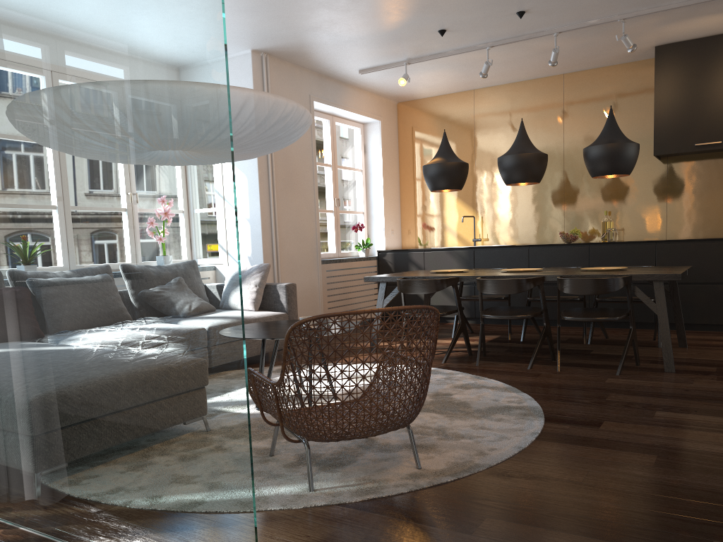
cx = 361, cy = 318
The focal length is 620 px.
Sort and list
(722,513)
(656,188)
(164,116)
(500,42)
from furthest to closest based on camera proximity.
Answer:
(656,188)
(500,42)
(722,513)
(164,116)

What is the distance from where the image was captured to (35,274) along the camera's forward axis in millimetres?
1996

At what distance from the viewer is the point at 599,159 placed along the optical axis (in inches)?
187

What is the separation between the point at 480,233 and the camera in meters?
7.78

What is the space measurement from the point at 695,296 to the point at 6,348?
5887 mm

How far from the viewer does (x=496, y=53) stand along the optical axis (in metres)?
6.20

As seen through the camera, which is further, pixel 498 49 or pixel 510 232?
pixel 510 232

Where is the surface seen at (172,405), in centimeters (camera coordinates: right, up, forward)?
(-52, -24, 173)

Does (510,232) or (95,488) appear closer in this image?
(95,488)

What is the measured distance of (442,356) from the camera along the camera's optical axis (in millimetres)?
5266

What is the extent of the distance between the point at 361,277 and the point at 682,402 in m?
4.48

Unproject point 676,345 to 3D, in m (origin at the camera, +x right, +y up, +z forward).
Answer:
(2.69, -0.23, 5.32)

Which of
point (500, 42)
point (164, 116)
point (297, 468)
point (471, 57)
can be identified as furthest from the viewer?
point (471, 57)

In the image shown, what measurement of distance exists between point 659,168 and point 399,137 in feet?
10.4

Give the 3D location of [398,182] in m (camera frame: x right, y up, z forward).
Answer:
(0.49, 1.79, 8.25)

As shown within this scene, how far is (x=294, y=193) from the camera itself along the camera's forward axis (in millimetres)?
6365

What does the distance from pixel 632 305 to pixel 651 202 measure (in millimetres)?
2885

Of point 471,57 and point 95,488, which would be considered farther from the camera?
point 471,57

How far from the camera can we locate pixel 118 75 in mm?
1685

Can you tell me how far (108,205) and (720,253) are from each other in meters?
5.78

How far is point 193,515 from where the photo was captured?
1738mm

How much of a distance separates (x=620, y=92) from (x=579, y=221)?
1.44m

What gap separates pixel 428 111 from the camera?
795cm
